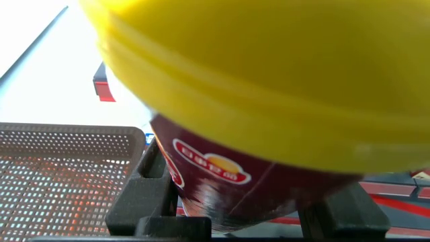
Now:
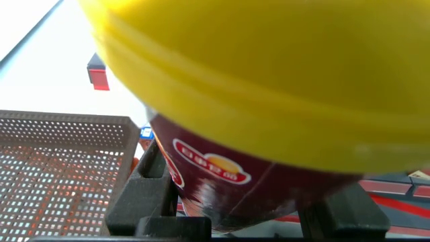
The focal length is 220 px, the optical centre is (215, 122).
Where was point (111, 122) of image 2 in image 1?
[117, 133]
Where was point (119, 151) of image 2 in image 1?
[125, 160]
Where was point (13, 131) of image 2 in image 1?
[23, 142]
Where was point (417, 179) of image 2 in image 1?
[421, 181]
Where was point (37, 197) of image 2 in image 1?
[47, 206]
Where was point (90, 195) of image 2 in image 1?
[98, 203]
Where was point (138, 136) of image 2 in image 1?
[144, 145]
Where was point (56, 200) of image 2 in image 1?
[64, 209]
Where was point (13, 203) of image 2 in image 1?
[25, 213]
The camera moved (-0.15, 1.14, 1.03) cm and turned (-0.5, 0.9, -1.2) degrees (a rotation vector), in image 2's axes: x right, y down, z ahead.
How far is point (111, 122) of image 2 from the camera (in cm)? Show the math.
Same point in image 1: (117, 133)
Lens distortion: small
Corrected for the turn = (117, 133) rotated by (0.5, -0.9, 1.2) degrees = (113, 129)
Parallax in y = 129 - 122 = 7 px, too small to triangulate
Estimated depth: about 38.1 cm
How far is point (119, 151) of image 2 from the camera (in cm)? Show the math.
Same point in image 1: (125, 160)
Lens distortion: small
Corrected for the turn = (125, 160) rotated by (0.5, -0.9, 1.2) degrees = (120, 156)
Parallax in y = 156 - 151 = 5 px, too small to triangulate
Estimated depth: about 43.3 cm
